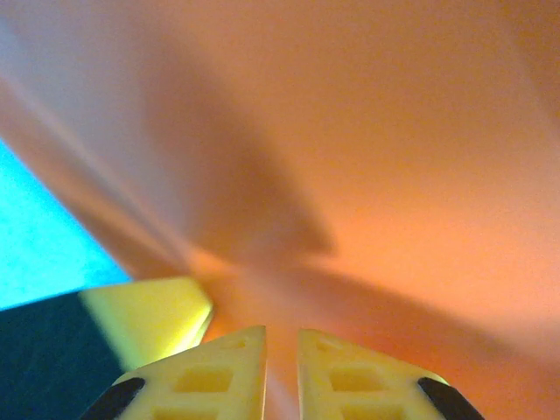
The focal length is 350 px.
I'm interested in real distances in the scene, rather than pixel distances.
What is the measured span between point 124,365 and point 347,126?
0.086m

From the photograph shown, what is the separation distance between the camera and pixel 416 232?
0.082 meters

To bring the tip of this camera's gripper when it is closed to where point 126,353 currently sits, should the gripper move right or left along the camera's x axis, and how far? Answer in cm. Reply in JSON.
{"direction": "left", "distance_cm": 4.3}

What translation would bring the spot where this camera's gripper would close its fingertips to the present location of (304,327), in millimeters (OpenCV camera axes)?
(8, 3, 22)

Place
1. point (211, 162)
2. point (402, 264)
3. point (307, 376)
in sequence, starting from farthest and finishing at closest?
point (211, 162) > point (402, 264) > point (307, 376)

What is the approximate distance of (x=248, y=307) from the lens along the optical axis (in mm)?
128

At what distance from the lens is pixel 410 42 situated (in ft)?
0.226

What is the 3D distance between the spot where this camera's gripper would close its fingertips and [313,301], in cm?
2.1

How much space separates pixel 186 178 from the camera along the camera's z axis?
0.396ft

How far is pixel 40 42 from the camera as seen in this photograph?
13.8 centimetres

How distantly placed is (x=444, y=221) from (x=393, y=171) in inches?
0.64

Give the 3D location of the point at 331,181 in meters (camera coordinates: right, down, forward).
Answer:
(0.013, -0.008, 0.090)

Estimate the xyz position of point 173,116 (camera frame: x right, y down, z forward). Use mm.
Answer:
(-35, -32, 113)

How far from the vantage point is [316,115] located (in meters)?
0.086

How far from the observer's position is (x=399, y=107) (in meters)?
0.074

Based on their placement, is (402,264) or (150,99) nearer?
(402,264)

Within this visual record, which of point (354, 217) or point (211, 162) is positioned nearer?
point (354, 217)

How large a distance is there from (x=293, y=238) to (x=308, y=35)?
0.055m

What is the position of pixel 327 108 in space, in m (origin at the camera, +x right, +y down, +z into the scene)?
(0.012, -0.025, 0.083)

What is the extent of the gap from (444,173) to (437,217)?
0.010m

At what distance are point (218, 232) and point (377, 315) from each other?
0.060 metres

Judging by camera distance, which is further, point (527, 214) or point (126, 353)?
point (126, 353)

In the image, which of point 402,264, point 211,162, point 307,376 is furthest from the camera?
point 211,162

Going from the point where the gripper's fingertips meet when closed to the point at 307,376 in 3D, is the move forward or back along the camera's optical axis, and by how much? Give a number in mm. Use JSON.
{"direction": "back", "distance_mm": 26}

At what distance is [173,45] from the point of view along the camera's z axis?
102 millimetres

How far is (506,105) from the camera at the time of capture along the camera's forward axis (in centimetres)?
6.4

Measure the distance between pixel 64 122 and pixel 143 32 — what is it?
7.1 cm
